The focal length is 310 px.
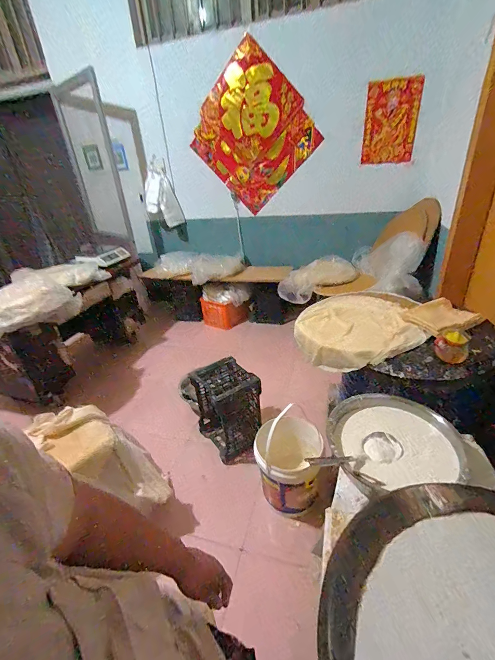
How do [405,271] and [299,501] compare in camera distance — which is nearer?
[299,501]

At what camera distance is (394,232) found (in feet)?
7.885

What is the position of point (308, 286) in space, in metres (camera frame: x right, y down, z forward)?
(0.539, -0.388, 2.708)

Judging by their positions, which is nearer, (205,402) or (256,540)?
(256,540)

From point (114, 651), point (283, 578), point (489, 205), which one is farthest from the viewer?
point (489, 205)

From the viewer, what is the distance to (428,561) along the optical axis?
500 millimetres

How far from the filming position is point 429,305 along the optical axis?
1354 millimetres

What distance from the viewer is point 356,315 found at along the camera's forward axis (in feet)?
4.665

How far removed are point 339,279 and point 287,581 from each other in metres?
2.148

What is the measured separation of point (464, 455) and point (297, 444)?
2.429ft

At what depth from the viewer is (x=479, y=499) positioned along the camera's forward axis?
1.927 ft

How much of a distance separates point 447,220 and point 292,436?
1.734 m

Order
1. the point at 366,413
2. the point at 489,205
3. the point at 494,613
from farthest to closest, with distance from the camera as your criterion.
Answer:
the point at 489,205, the point at 366,413, the point at 494,613

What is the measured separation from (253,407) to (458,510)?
1278mm

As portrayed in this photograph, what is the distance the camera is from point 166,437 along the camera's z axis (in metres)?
1.941

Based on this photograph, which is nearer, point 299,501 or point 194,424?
point 299,501

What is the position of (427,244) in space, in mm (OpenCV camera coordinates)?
(1307, -620, 2226)

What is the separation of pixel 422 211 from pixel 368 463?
2026 millimetres

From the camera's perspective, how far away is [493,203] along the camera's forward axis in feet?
5.483

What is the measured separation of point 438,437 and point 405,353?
313mm

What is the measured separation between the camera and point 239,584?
4.156 ft

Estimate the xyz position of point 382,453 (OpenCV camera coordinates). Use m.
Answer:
(0.415, 0.381, 0.943)

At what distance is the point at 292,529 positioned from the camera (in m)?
1.377
